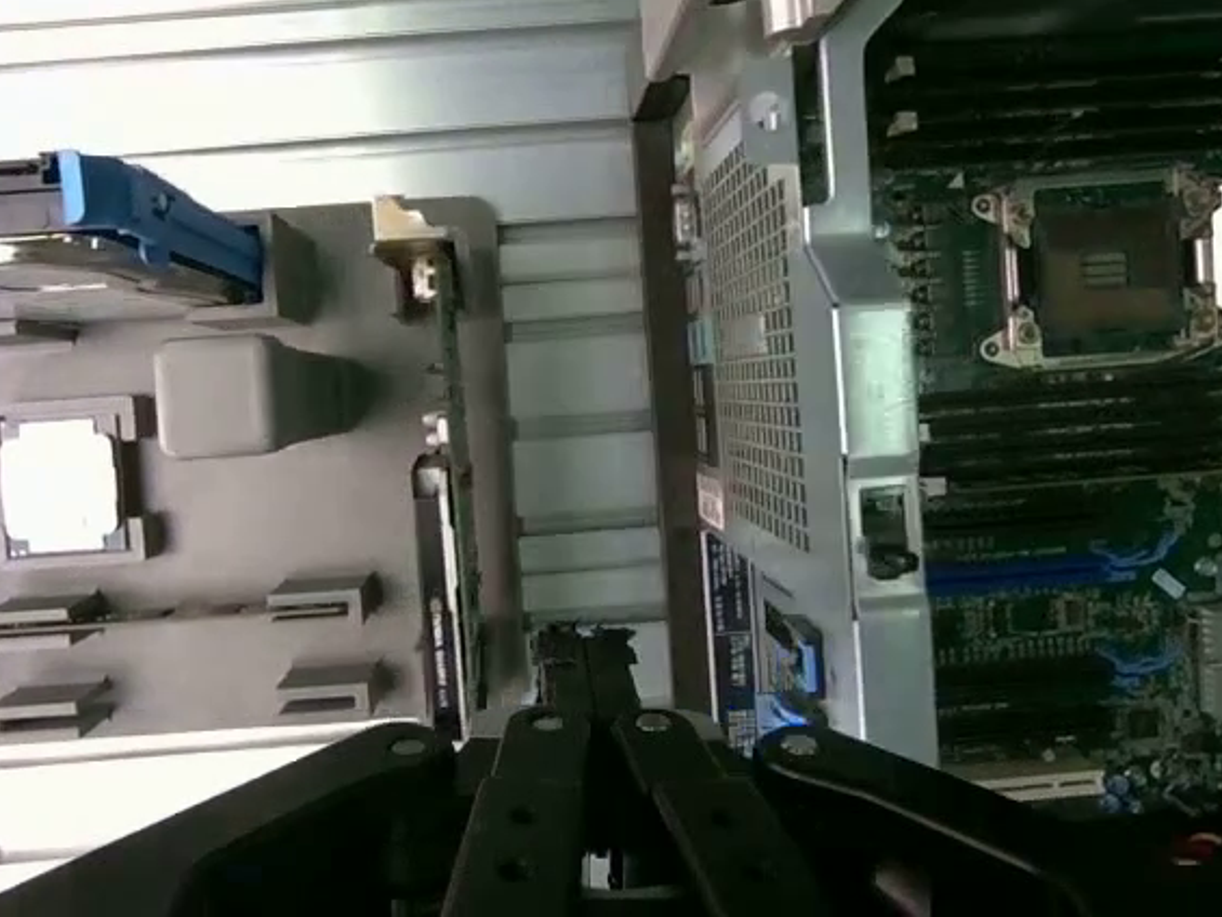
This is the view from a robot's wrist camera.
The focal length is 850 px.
Can the hand, opened 14 centimeters, get around the CPU socket? True or false? -> True.
What is the depth value of the motherboard, in centimeters? Just the number. -> 32.8
